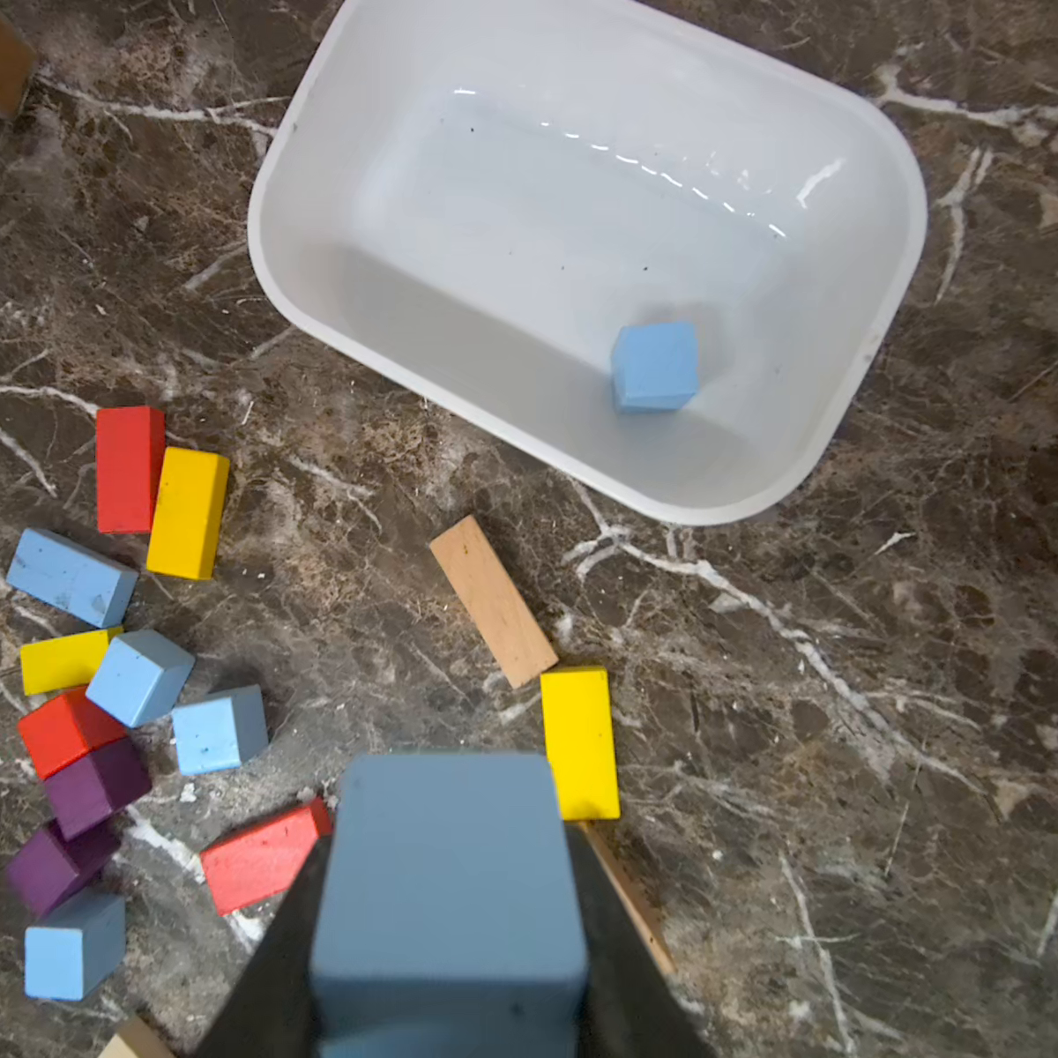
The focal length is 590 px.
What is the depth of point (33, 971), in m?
0.276
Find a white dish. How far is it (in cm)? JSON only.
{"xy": [542, 174], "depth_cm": 29.3}
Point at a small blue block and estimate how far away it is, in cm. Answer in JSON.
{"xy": [72, 578], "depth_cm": 30.1}
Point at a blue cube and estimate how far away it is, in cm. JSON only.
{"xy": [143, 674], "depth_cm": 27.7}
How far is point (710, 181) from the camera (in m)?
0.278
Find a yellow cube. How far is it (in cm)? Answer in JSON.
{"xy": [571, 689], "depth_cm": 26.6}
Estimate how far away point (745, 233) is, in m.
0.279
